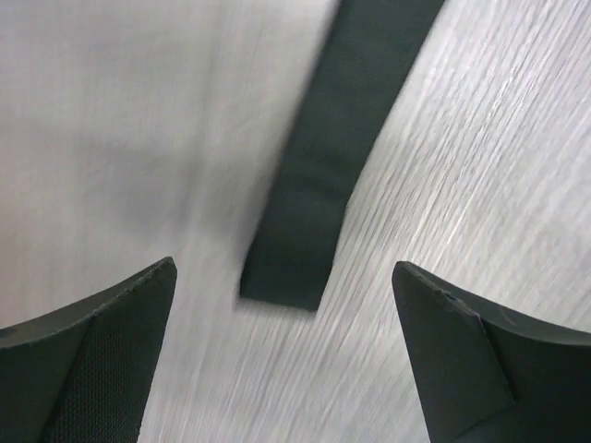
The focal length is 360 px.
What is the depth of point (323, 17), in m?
0.130
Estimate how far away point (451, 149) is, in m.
0.151
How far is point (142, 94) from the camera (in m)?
0.142
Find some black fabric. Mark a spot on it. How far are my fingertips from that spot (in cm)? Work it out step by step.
Where the fingertips would meet: pixel (288, 267), depth ≈ 14.9 cm
Black fabric: pixel (376, 36), depth ≈ 13.2 cm
Ahead = object depth - fingertip depth = 13.2 - 14.9 = -1.7 cm
Right of the fingertips ≈ 3.3 cm
Down from the fingertips ≈ -8.7 cm
Distance = √(ahead² + right² + down²) = √((-1.7)² + 3.3² + (-8.7)²) = 9.5 cm
